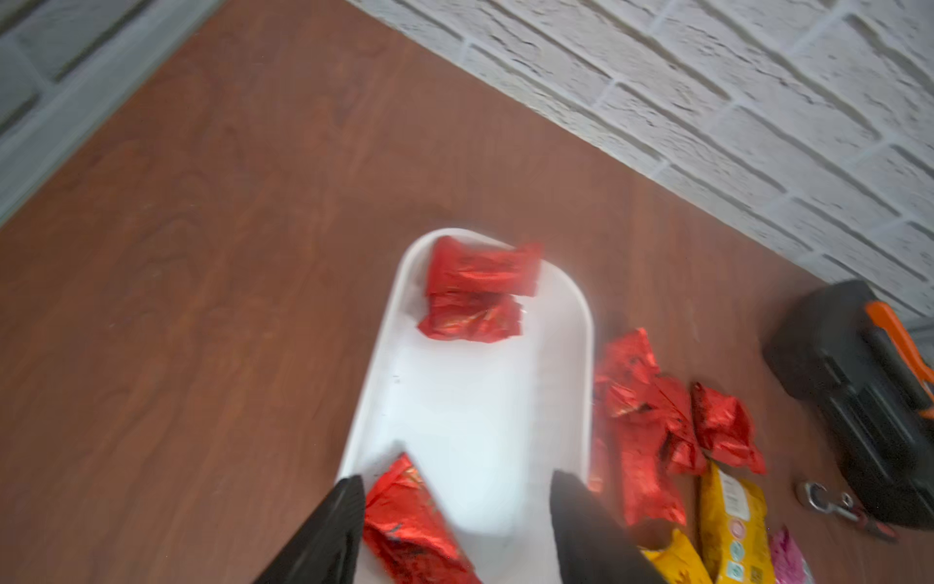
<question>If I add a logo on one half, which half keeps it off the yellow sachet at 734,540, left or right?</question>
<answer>Left</answer>
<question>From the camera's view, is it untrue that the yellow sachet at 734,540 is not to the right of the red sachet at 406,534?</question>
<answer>Yes</answer>
